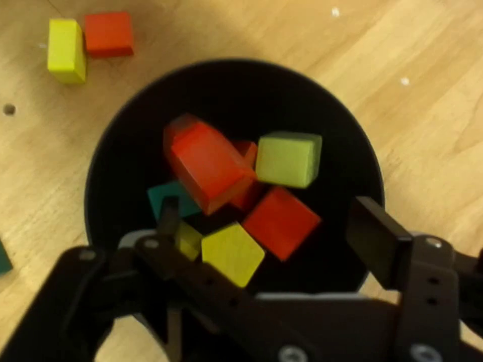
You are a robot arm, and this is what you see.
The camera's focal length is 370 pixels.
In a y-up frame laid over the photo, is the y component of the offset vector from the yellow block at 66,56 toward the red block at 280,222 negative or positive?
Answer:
negative
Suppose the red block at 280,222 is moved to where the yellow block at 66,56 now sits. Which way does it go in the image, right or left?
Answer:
left
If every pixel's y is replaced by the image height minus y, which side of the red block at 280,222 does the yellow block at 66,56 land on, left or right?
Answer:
left
